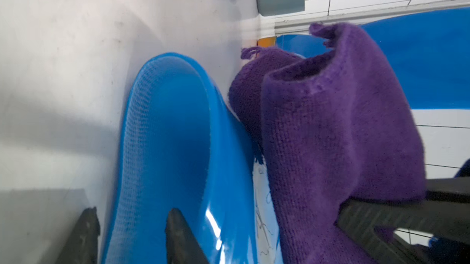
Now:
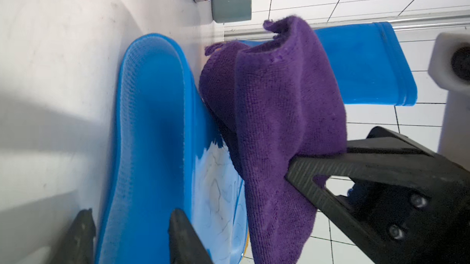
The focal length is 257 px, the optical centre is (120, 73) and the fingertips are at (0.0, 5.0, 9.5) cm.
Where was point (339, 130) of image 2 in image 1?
[413, 172]
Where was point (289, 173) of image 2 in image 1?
[341, 219]
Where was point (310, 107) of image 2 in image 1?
[368, 143]
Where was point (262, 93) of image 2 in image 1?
[295, 130]
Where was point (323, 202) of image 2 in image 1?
[388, 260]
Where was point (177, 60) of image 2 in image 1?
[200, 81]
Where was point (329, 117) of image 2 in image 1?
[397, 155]
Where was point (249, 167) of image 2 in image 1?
[283, 214]
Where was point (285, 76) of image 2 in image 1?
[327, 111]
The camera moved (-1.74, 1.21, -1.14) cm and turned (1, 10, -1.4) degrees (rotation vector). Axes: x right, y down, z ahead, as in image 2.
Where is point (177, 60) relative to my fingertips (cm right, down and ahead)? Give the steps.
Same point in image 1: (200, 81)
Lens distortion: small
Corrected for the turn = (200, 81) rotated by (-1, -10, 1.4) degrees = (153, 86)
Disparity in y = 86 - 60 = 26 px
Pixels from centre = 86 - 73 = 13 px
Depth = (focal length × move down - pixels from centre × move ahead) / disparity = (257 × 1.21 - 13 × (-1.14)) / 26 = (310.97 - (-14.82)) / 26 = 325.79 / 26 = 12.5 cm
Right of the camera = (x - centre x) × depth / focal length = (177 - 120) × 12.5 / 257 = 2.8 cm
Down from the camera = (y - centre y) × depth / focal length = (60 - 73) × 12.5 / 257 = -0.6 cm
Offset = (right, down, depth) - fingertips = (2.8, -0.6, 12.5) - (0.0, 5.0, 9.5) = (2.8, -5.6, 3.0) cm
Between the fingers? no
